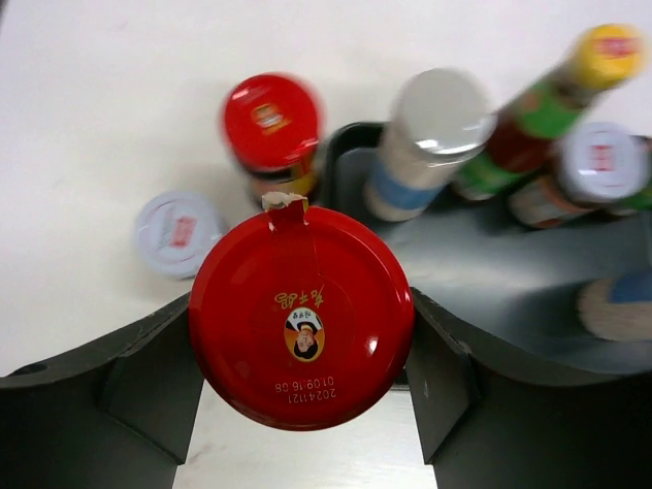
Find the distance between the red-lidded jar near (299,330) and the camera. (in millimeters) about 114 millimeters
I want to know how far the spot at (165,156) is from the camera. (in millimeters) about 389 millimeters
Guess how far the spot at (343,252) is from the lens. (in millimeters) about 118 millimeters
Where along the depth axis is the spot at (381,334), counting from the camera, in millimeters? about 115 millimeters
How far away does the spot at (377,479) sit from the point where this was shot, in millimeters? about 335 millimeters
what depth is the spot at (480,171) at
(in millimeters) about 329 millimeters
